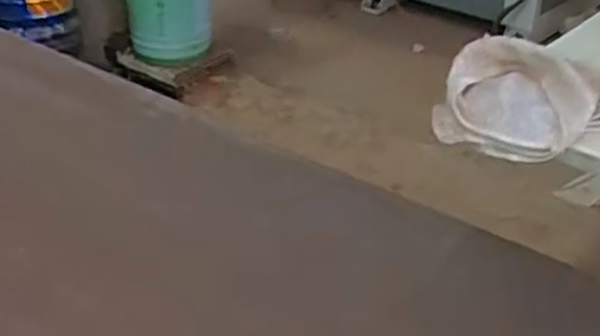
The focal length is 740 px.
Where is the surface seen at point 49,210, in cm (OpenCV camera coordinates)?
(-29.3, 5.0, 87.0)

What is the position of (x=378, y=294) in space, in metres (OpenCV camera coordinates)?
(0.076, 0.123, 0.715)

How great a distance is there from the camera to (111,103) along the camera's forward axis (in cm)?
105.1

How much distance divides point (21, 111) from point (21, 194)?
27.1cm

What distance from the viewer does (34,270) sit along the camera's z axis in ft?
2.559

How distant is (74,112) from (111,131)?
0.078m

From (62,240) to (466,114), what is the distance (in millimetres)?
459

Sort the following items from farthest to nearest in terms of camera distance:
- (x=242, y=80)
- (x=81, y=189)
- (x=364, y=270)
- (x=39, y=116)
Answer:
(x=242, y=80) → (x=39, y=116) → (x=81, y=189) → (x=364, y=270)

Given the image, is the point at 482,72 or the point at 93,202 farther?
the point at 93,202

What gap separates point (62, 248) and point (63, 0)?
4.044ft

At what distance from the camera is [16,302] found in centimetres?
75.4

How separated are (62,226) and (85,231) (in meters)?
0.032

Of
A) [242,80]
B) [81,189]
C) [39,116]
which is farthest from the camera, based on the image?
[242,80]

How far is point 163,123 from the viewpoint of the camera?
101.9 centimetres

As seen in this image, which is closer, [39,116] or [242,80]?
[39,116]

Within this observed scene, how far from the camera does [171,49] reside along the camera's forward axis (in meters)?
2.391

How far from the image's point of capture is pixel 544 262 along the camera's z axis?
2.663 ft

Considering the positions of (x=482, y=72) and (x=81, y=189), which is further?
(x=81, y=189)

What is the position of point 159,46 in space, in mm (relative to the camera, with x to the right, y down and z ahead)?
(-453, -392, 2396)

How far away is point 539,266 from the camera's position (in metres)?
0.806

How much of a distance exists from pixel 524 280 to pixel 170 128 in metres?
0.506

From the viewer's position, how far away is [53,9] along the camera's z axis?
189.7cm

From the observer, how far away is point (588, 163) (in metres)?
0.683
